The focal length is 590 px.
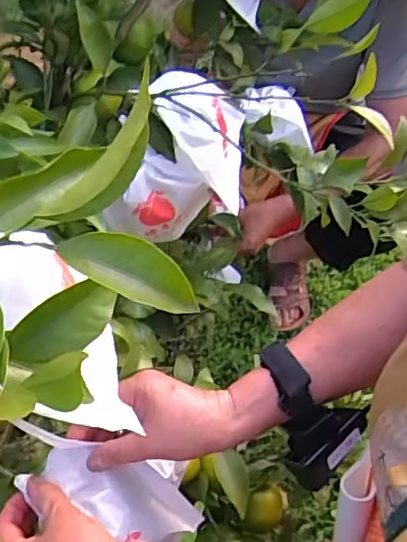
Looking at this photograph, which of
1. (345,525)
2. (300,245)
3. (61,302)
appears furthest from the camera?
(300,245)

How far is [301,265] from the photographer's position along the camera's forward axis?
1396 mm

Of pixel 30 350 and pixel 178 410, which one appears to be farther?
pixel 178 410

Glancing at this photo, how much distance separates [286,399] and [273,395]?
0.050 ft

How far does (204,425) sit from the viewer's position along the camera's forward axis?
1.426ft

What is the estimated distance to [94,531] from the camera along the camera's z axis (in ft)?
1.29

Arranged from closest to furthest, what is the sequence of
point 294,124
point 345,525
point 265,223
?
point 345,525
point 294,124
point 265,223

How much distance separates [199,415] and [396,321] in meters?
0.17

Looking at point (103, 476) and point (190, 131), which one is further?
point (190, 131)

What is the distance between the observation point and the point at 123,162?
0.757 ft

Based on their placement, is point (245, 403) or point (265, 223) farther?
point (265, 223)

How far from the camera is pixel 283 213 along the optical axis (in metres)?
1.06

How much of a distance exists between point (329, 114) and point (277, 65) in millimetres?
380

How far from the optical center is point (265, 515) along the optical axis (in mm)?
716

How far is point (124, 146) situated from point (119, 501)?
1.024ft

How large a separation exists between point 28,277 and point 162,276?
8.3 centimetres

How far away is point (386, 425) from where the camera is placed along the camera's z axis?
349 millimetres

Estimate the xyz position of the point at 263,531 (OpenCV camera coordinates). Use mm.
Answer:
(75, 324, 730)

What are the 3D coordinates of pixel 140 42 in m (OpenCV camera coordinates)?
(-0.082, -0.299, 0.762)

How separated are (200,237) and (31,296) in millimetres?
809

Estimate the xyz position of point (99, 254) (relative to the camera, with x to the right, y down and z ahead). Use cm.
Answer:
(-4.5, -0.7, 25.3)

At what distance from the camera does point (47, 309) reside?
10.27 inches

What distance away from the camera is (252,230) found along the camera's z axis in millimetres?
1045
